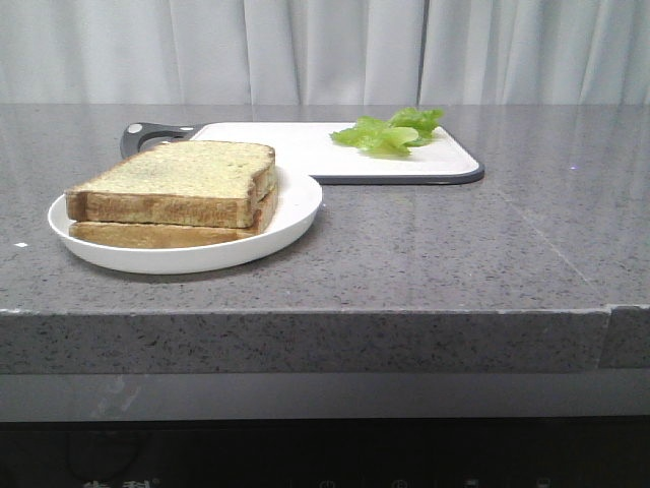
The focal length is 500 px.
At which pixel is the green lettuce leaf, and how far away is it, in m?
(409, 127), 0.551 m
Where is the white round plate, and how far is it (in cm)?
(299, 199), 39.8 cm
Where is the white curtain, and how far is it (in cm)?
(54, 53), 81.8 cm
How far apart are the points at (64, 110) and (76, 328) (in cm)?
71.9
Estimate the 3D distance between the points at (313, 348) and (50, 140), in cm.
80.5
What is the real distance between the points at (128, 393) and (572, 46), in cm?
87.8
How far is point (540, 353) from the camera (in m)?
0.268
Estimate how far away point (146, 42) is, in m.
0.824
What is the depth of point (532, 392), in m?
0.306
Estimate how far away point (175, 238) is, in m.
0.300
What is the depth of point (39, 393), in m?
0.300
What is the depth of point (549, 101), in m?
0.864
